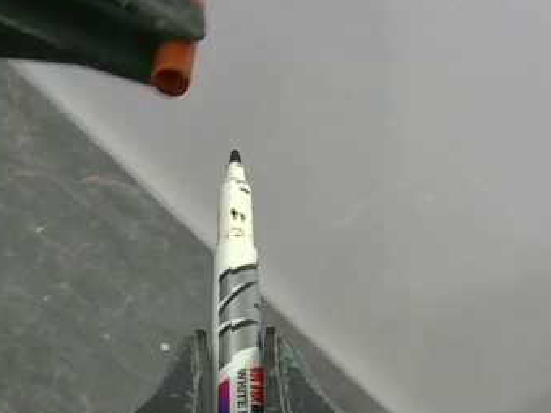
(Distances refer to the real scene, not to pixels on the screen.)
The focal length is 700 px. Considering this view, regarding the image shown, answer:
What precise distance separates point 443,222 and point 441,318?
0.100m

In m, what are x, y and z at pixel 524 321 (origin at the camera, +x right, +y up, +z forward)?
(0.233, -0.109, 0.658)

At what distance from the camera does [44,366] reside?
0.532 meters

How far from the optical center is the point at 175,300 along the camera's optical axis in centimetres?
66.4

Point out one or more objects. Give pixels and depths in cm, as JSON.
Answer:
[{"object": "marker", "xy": [232, 230], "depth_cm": 15.6}]

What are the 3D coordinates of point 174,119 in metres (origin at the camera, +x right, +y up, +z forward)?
(-0.108, 0.091, 0.751)

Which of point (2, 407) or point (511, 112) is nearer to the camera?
point (2, 407)

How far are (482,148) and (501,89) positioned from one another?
5.2cm

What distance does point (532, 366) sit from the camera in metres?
0.667

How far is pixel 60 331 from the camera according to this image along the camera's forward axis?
56.4 cm

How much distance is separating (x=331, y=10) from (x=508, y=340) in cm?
35.1

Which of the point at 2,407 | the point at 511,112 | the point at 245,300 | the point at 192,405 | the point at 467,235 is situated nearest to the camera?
the point at 192,405

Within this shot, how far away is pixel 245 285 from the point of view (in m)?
0.144

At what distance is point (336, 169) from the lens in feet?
2.268

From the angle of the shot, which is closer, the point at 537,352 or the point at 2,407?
the point at 2,407

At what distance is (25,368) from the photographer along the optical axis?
52.1 cm

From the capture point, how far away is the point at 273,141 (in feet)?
2.333

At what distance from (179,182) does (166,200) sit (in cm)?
2.5
